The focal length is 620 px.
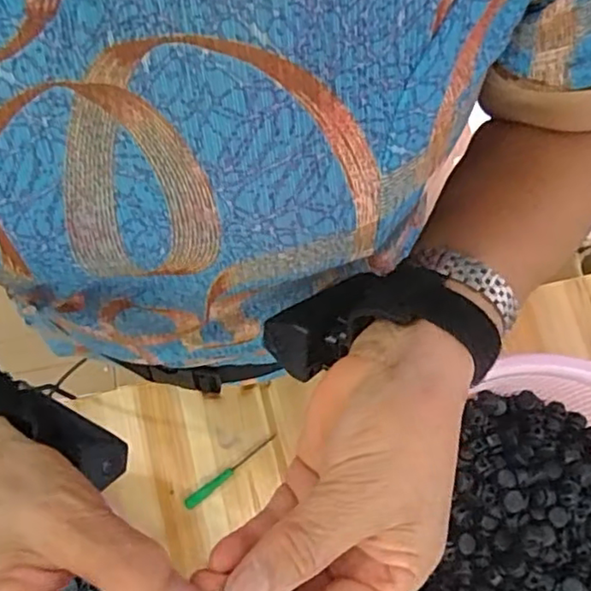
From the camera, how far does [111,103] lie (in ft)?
0.65

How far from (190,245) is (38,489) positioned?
0.10 metres

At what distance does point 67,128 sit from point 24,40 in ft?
0.10

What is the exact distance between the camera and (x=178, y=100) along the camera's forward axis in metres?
0.20

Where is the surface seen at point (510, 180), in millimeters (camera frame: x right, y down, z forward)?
(108, -57, 310)

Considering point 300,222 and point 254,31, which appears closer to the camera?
point 254,31

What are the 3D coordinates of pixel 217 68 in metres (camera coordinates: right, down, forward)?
(-0.024, -0.070, 0.190)

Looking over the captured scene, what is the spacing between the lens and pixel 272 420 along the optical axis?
1.852 ft

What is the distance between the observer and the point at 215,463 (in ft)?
1.81

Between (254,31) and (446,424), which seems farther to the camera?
(446,424)

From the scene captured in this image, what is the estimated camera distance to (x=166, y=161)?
21.6 centimetres

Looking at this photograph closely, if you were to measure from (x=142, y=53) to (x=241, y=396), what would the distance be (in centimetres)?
41.6

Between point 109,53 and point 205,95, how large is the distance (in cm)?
3.1

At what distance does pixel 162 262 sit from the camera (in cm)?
26.0

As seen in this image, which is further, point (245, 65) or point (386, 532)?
point (386, 532)

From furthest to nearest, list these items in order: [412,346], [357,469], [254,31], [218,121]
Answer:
[412,346] > [357,469] > [218,121] > [254,31]

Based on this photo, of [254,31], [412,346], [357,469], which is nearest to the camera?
[254,31]

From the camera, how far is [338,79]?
0.20m

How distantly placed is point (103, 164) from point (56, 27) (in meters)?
0.05

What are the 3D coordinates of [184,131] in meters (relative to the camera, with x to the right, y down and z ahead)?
(-0.037, -0.055, 0.206)

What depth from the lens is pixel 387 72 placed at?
198 mm

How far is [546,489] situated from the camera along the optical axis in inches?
19.64

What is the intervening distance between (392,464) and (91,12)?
17.7 centimetres
